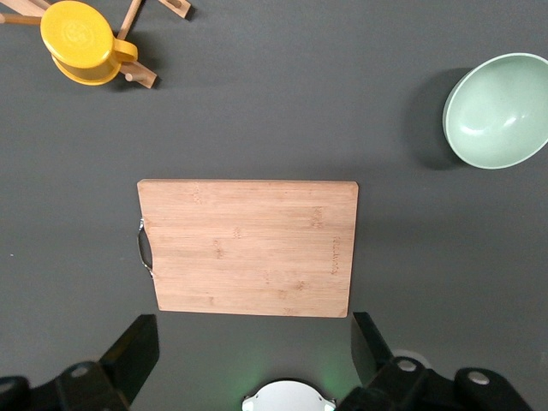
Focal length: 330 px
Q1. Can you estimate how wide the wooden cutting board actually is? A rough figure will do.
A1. The wooden cutting board is roughly 32 cm across.

